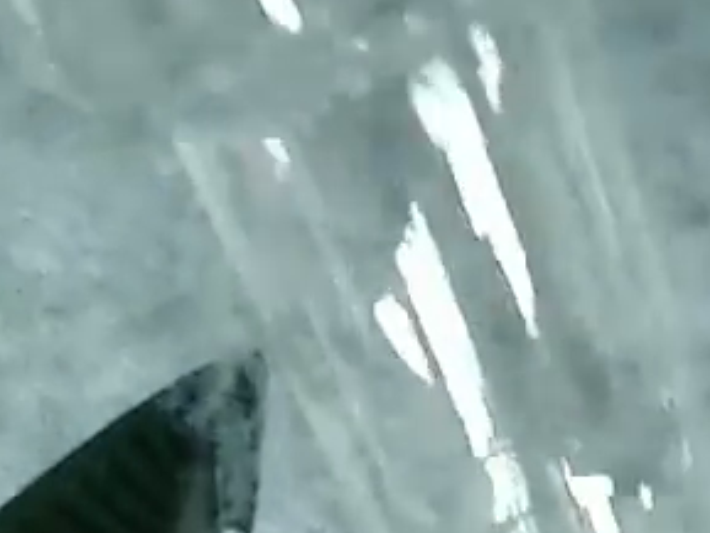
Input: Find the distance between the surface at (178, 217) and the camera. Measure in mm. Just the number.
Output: 146
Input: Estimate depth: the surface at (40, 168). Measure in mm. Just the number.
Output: 145
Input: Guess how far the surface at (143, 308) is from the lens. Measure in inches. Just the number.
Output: 6.1
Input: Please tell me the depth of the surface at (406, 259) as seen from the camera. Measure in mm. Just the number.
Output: 145
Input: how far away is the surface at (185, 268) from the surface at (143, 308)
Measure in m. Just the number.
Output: 0.009
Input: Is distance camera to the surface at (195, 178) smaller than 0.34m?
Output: yes
